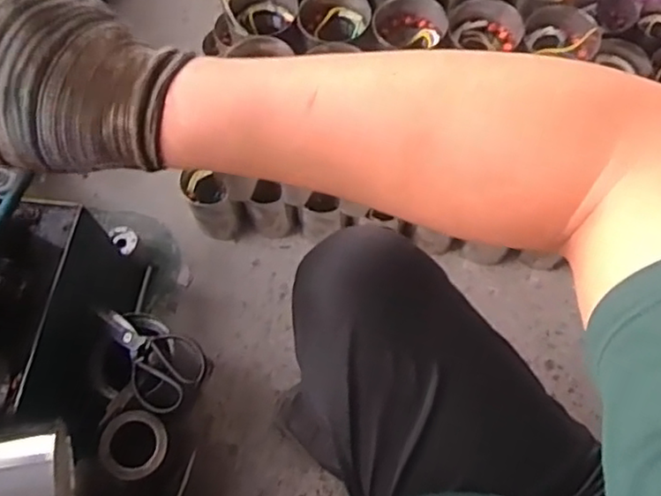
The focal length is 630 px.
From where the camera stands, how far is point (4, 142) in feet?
1.085

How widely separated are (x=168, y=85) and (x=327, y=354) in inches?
11.18

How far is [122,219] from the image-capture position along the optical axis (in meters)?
1.107

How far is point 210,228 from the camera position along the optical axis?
104.7 centimetres

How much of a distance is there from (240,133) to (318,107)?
0.042m

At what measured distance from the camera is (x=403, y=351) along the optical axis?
50.4cm

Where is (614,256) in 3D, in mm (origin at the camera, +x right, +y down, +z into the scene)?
(128, 4, 284)

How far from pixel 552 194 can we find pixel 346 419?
0.309 meters

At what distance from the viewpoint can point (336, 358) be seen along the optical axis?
0.526 metres

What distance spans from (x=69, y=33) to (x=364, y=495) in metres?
0.437

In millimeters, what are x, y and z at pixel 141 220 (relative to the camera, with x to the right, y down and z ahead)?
(-331, -49, 1103)

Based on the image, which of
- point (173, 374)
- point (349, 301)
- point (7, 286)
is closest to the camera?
point (349, 301)

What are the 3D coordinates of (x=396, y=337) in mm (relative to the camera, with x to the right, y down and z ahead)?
(53, 71, 503)

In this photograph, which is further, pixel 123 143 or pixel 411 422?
pixel 411 422

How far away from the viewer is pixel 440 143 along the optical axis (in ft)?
1.004

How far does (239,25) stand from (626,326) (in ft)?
2.193

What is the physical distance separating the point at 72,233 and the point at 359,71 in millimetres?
629

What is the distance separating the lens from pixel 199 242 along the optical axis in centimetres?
107.5

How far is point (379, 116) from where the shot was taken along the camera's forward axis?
1.020 ft

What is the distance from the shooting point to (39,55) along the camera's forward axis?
0.317 meters

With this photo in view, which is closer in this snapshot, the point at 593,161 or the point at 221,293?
the point at 593,161

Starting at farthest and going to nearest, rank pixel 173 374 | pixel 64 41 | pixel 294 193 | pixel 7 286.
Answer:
1. pixel 294 193
2. pixel 173 374
3. pixel 7 286
4. pixel 64 41

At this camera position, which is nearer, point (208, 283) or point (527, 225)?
point (527, 225)
